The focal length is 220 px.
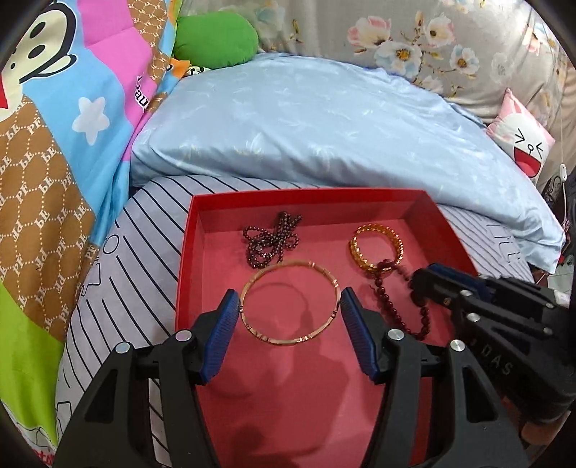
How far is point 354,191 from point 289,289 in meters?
0.106

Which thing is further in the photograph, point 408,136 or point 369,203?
point 408,136

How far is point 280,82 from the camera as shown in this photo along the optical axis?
1.458ft

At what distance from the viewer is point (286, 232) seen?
0.201 meters

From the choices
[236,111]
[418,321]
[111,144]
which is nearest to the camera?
[418,321]

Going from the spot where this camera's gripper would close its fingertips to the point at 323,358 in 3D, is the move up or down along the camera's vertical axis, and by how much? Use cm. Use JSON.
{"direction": "down", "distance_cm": 5.8}

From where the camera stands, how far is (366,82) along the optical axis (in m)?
0.594

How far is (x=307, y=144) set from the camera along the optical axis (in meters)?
0.257

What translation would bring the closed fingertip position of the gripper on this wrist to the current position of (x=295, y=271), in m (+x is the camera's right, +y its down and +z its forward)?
(0.007, -0.002, 0.059)

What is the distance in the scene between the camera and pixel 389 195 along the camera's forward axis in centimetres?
20.7

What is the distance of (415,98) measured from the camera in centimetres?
60.5

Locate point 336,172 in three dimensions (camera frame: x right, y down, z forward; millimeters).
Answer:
(59, -75, 258)

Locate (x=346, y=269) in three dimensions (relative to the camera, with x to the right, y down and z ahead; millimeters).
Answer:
(53, 33, 195)

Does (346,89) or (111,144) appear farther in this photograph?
(346,89)

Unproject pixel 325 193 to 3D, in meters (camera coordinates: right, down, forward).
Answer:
(0.033, -0.036, 0.193)

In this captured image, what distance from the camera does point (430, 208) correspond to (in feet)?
0.664

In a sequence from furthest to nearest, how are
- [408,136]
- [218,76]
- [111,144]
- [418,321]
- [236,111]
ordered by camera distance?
[218,76], [408,136], [236,111], [111,144], [418,321]

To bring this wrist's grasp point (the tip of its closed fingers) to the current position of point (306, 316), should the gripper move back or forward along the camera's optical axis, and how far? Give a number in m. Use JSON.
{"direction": "forward", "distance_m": 0.035}

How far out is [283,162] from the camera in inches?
9.93

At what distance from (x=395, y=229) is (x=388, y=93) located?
0.588 meters

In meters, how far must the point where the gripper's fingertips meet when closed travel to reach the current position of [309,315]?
0.050

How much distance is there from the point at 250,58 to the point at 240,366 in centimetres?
91.1

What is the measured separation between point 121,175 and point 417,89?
1.057m

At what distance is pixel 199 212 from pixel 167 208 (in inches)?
2.82

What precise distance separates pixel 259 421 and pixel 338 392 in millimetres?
60

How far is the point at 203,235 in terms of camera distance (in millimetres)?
197

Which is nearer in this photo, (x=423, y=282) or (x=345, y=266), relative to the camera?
(x=423, y=282)
